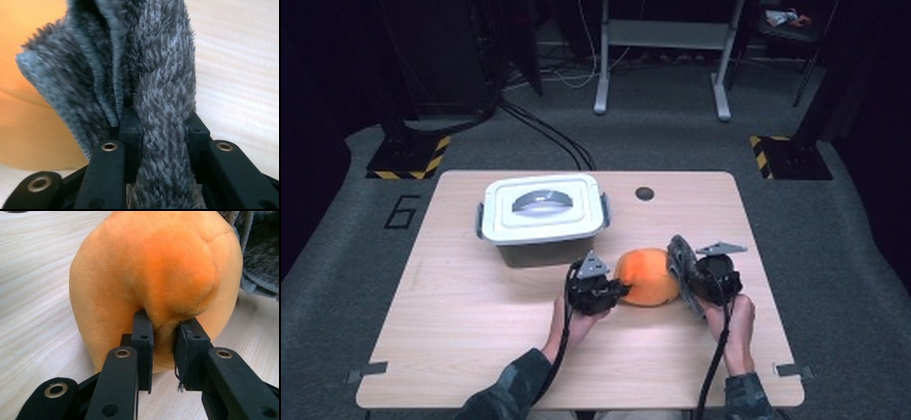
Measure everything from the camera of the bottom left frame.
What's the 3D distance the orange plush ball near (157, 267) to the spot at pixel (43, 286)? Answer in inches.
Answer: about 6.1 inches
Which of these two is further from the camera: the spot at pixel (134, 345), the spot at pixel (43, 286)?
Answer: the spot at pixel (43, 286)
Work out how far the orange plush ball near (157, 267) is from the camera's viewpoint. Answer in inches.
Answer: about 3.3 inches
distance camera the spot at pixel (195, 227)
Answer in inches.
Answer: about 3.8 inches
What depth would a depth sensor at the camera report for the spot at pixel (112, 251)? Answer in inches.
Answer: about 3.5 inches
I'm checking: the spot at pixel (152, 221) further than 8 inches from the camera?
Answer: no
